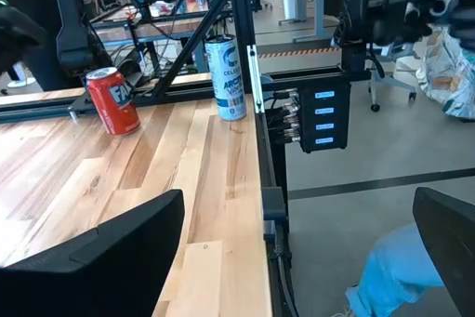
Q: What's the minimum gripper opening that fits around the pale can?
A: 0.057m
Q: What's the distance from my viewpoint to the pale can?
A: 0.560m
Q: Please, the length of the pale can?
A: 0.163m
